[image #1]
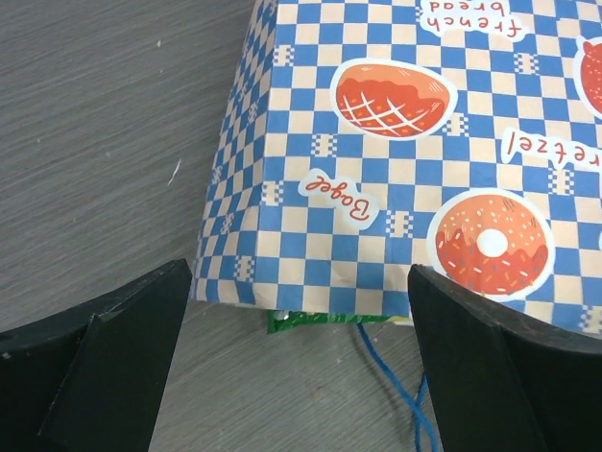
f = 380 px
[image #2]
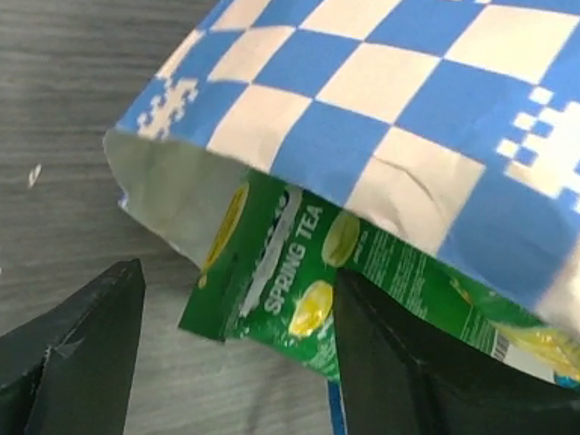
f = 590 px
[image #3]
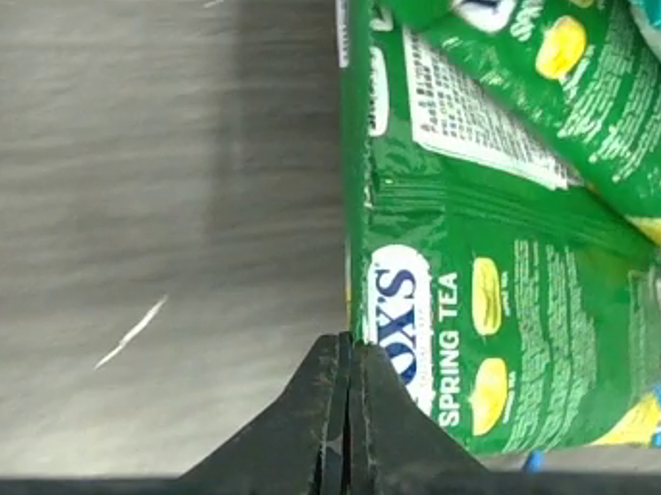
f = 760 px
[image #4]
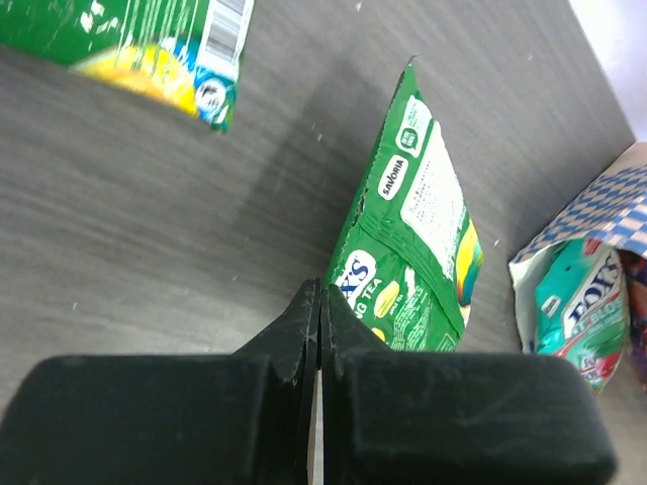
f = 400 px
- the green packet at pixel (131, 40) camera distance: 0.129m.
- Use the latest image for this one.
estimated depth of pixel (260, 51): 0.178m.
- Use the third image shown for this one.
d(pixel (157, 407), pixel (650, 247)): 0.154m.
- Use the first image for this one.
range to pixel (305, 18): 0.186m.
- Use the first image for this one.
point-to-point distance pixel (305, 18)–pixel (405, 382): 0.267m.
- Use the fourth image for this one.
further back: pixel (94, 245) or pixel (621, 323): Pixel (621, 323).
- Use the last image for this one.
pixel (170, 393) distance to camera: 0.033m.
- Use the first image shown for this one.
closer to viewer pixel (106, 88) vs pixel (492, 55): Pixel (492, 55).
